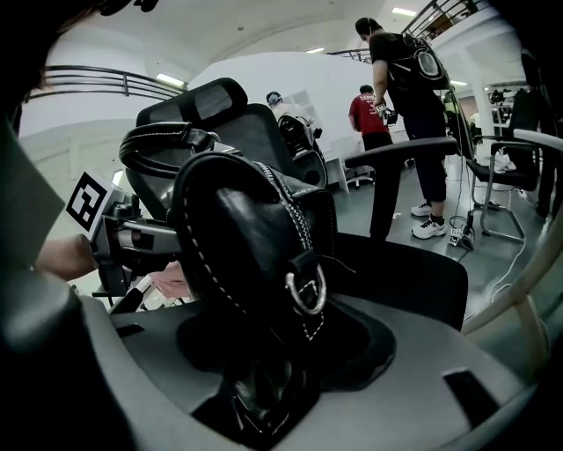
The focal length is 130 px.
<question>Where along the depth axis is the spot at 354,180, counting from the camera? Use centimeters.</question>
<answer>I'd estimate 203.7 centimeters.</answer>
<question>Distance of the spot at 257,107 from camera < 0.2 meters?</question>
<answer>No.</answer>
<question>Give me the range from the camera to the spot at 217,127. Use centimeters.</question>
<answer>Somewhere near 35.3 centimeters.</answer>
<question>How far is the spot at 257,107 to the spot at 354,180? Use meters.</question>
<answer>roughly 2.143 meters</answer>
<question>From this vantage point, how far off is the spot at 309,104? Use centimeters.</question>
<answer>Looks like 170.1 centimeters.</answer>
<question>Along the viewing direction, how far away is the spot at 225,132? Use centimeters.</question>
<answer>Somewhere near 35.7 centimeters.</answer>
